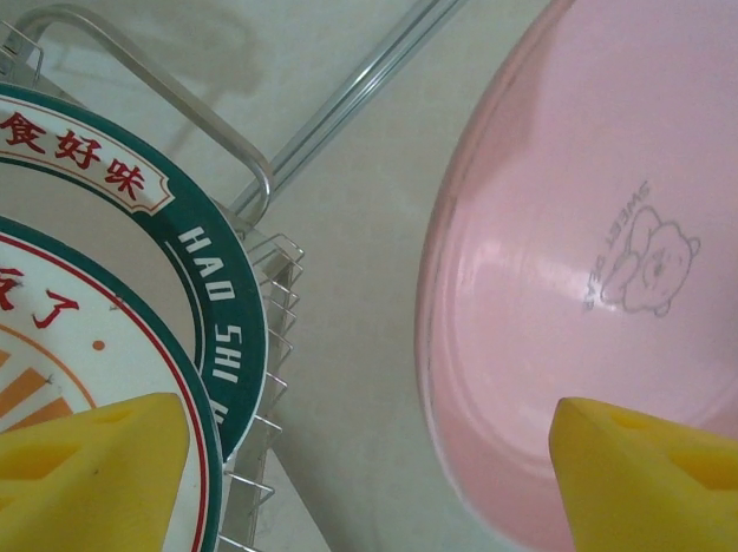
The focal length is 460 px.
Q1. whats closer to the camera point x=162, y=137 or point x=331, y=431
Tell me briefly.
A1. Point x=162, y=137 is nearer.

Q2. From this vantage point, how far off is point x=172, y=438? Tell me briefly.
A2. Its depth is about 9 centimetres.

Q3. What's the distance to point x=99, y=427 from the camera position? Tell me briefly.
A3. About 8 centimetres from the camera.

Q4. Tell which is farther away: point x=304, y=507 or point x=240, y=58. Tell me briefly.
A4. Point x=304, y=507 sits farther back.

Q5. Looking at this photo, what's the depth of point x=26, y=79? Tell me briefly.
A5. Around 31 centimetres.

